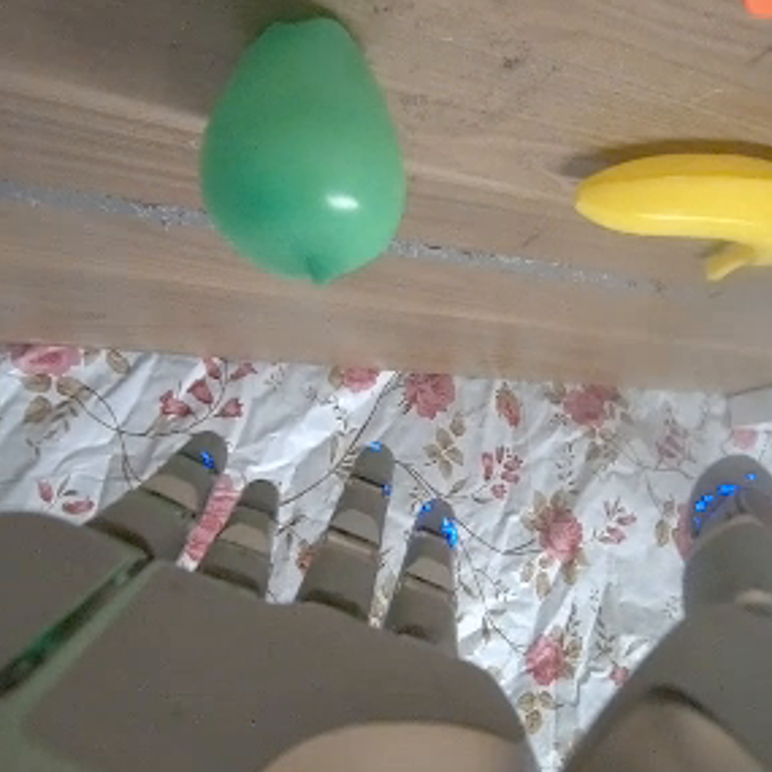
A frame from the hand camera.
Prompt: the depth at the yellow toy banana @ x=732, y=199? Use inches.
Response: Around 11.3in

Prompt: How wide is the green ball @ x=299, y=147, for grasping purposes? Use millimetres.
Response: Around 64mm

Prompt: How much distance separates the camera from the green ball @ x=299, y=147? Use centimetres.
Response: Around 18.8cm

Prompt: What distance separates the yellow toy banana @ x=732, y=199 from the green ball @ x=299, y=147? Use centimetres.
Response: Around 21.4cm

